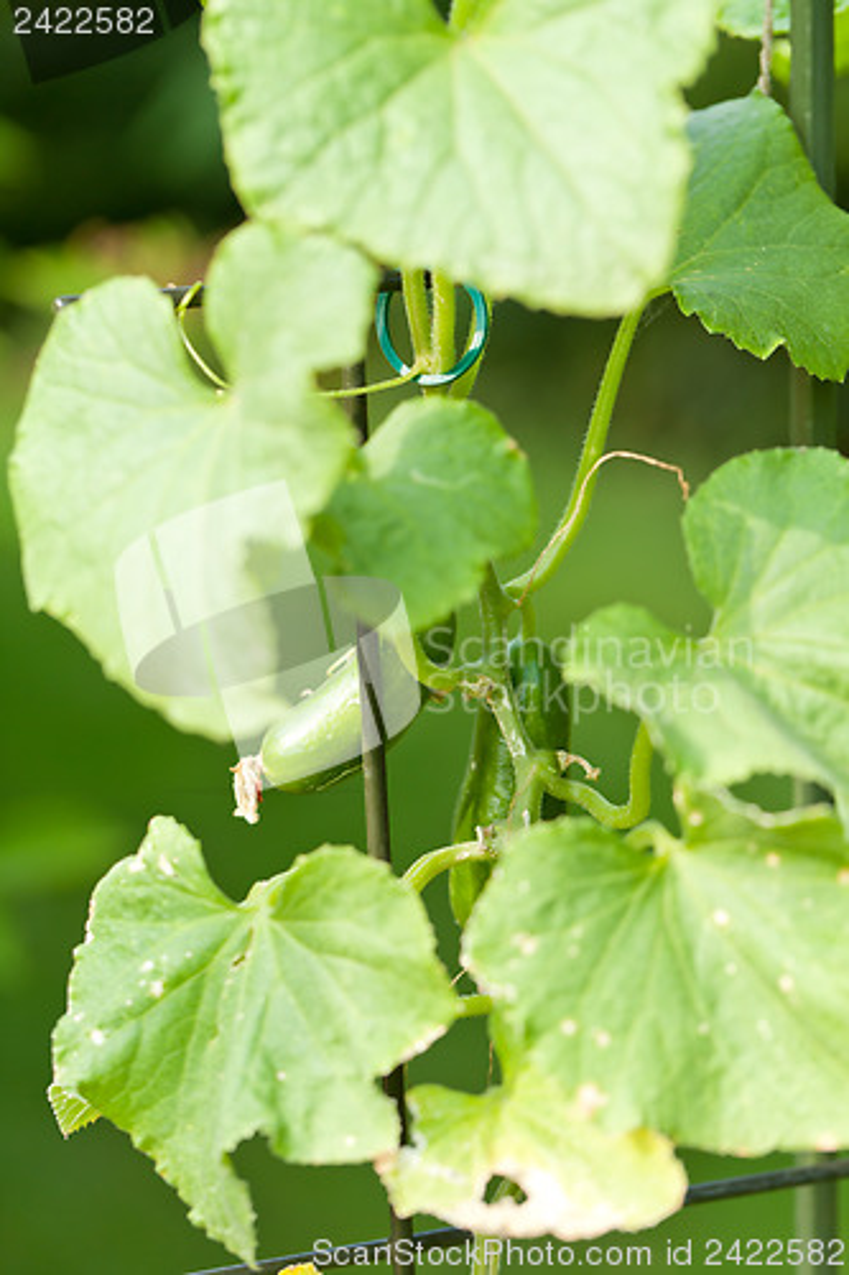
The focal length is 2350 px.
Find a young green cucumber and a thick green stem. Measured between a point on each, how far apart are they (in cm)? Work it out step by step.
Young green cucumber: pixel (541, 702), depth ≈ 63.6 cm
Thick green stem: pixel (585, 462), depth ≈ 61.2 cm
Difference in the image plane ≈ 6.4 cm
Depth difference = 63.6 - 61.2 = 2.4 cm
Total distance = sqrt(difference in the image plane^2 + depth difference^2) = sqrt(6.4^2 + 2.4^2) = 6.8 cm
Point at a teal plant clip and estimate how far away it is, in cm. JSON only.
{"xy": [465, 358], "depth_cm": 56.3}
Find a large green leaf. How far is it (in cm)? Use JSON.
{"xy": [184, 447], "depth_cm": 49.4}
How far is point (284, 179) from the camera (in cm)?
47.1
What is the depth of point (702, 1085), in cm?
51.0
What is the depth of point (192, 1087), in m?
0.555
